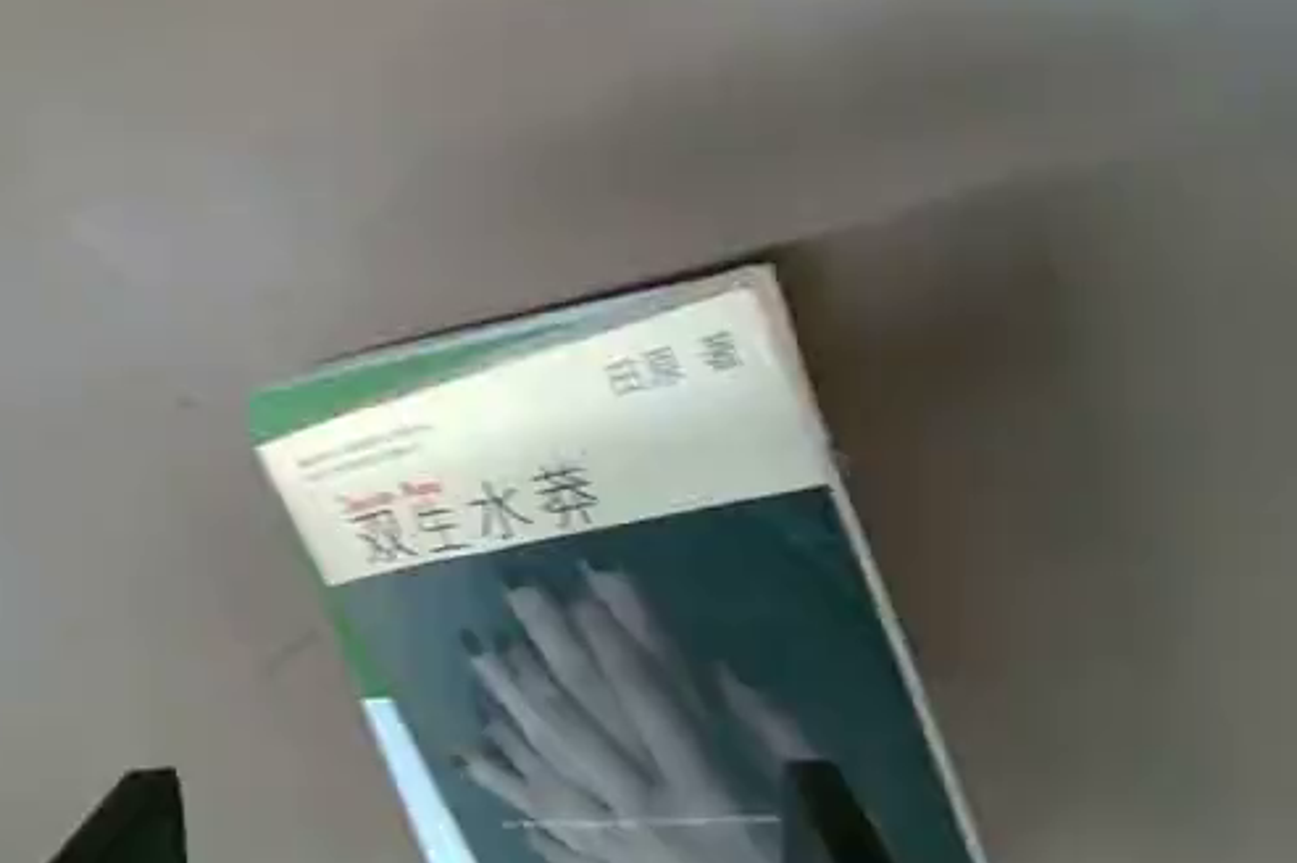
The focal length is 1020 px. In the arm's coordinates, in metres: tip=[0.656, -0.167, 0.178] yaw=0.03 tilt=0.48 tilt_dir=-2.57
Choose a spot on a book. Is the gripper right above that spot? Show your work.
Book: at (577, 524)
Going straight down, the gripper lands at: (696, 490)
Offset right in the image ≈ -0.033 m
Offset up in the image ≈ -0.017 m
Image right, in the arm's axes = (cos(yaw), sin(yaw)) = (cos(0.03), sin(0.03)) = (1.000, 0.030)
Image up, in the arm's axes = (-sin(yaw), cos(yaw)) = (-0.030, 1.000)
Move = offset right × image right + offset up × image up = -0.033 × (1.000, 0.030) + (-0.017) × (-0.030, 1.000) = (-0.032, -0.018) m
Goal = tip + move = (0.656, -0.167) + (-0.032, -0.018) = (0.624, -0.185) m
Distance to move = √((-0.032)² + (-0.018)²) = 0.037 m
Lined up (within 0.02 m)? 0.037 ≥ 0.02, so no
